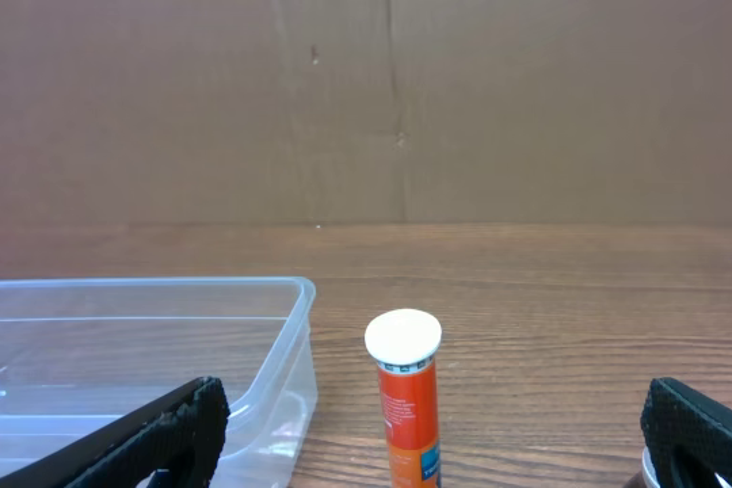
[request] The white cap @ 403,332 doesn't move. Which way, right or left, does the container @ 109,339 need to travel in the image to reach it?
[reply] Right
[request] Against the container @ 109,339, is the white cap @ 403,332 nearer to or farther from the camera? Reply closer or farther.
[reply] Closer
